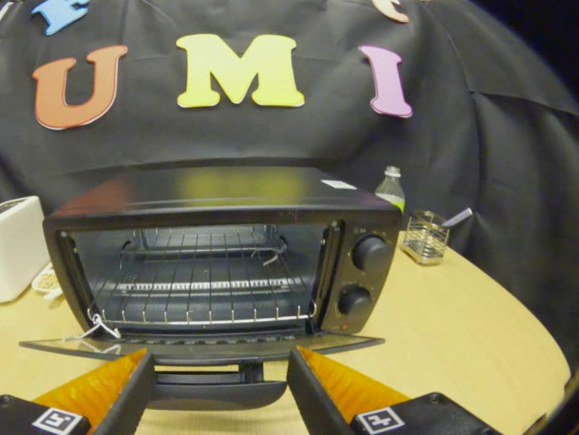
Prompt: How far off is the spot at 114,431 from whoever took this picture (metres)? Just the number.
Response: 0.047

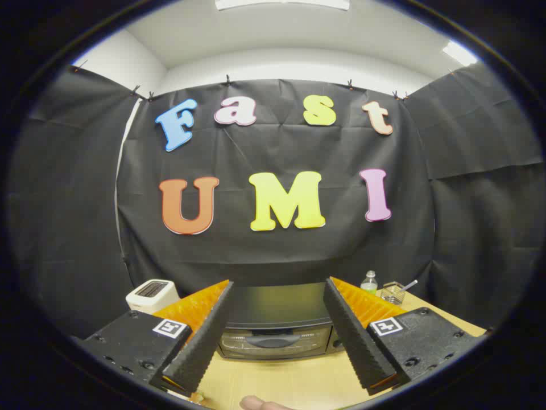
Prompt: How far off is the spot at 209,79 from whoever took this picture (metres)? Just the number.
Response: 0.966

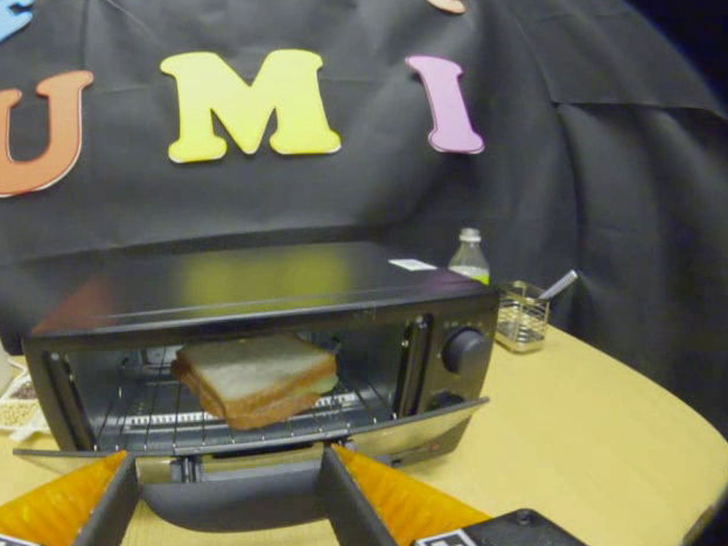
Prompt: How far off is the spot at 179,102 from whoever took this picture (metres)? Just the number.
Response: 0.621

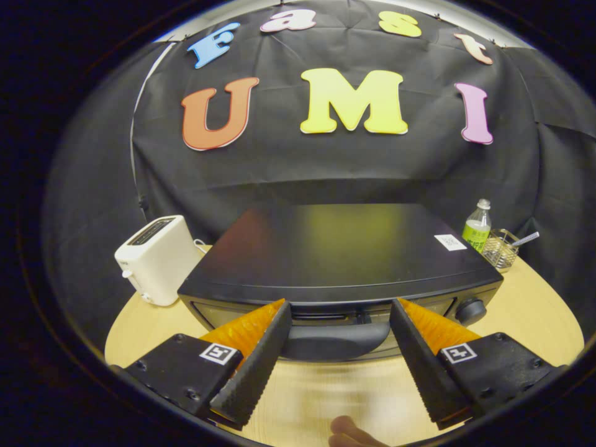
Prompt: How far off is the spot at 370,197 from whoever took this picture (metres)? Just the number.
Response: 0.593

